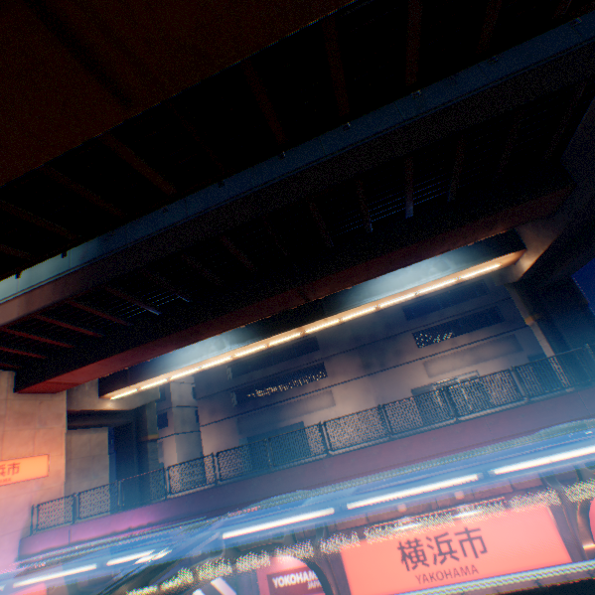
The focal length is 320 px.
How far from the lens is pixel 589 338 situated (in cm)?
1806

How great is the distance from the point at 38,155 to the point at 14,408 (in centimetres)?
1679

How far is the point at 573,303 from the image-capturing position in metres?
18.8

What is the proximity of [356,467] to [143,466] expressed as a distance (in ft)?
65.9

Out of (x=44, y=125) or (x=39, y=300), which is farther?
(x=39, y=300)

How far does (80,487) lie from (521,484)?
82.3 ft

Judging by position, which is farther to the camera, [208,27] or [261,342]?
[261,342]

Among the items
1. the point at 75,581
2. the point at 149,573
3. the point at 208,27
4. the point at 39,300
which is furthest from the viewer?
the point at 39,300

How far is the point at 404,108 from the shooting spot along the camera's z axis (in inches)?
423

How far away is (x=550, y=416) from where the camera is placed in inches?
407

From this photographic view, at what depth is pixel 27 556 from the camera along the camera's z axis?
14.6 m

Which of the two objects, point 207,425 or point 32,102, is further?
point 207,425

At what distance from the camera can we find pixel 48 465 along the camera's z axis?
56.0ft

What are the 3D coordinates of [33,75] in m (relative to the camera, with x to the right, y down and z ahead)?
(-3.86, -3.23, 4.75)

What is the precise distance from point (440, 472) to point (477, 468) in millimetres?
575

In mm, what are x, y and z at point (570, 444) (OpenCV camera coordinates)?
(4172, 2247, 4745)

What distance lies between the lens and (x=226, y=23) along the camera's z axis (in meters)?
4.72

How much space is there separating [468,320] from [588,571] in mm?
25714

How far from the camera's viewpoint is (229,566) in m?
5.57

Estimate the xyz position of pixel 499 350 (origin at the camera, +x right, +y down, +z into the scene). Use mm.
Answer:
(19113, 5008, 29623)

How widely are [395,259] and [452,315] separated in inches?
842

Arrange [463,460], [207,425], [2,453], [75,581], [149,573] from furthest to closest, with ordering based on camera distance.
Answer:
[207,425] → [2,453] → [75,581] → [463,460] → [149,573]

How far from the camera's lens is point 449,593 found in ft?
32.1
